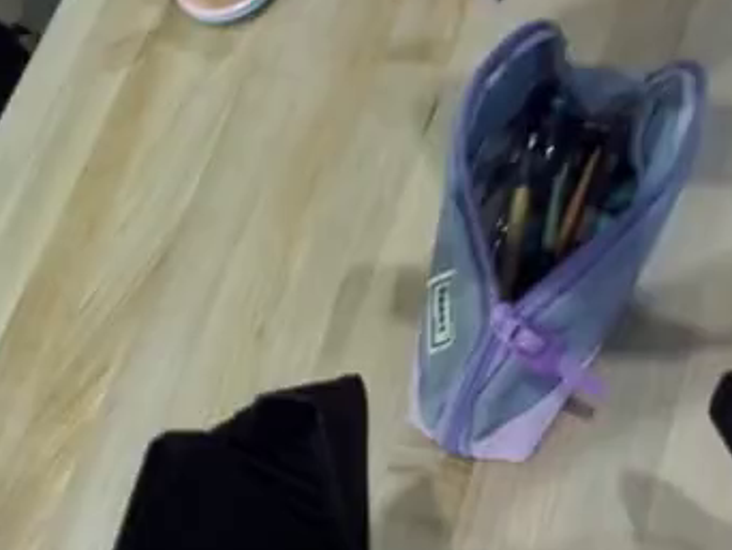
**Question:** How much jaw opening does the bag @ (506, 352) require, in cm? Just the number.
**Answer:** 10.0

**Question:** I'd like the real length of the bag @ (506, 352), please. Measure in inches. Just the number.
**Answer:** 8.7

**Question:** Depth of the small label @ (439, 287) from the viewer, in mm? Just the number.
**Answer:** 396

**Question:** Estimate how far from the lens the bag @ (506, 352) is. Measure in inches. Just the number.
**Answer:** 13.7

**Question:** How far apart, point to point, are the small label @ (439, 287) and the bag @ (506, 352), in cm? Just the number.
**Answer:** 6.4

